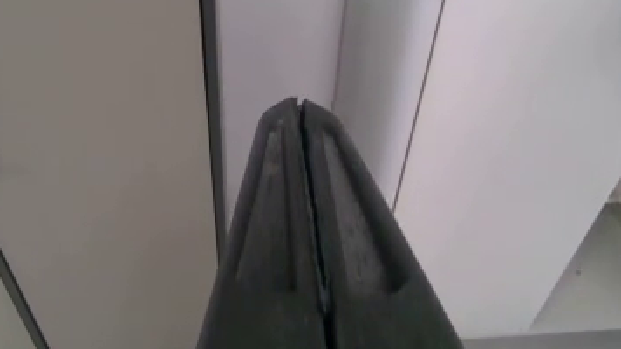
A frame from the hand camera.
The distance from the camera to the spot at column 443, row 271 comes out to 77.8 centimeters.
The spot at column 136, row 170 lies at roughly 56.4 centimeters from the camera.
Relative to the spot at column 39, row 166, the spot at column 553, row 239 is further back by 21.9 centimeters.
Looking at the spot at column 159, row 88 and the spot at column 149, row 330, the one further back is the spot at column 149, row 330.
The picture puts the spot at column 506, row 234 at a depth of 73.9 centimeters.
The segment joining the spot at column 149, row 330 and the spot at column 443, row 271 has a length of 40.6 centimeters.
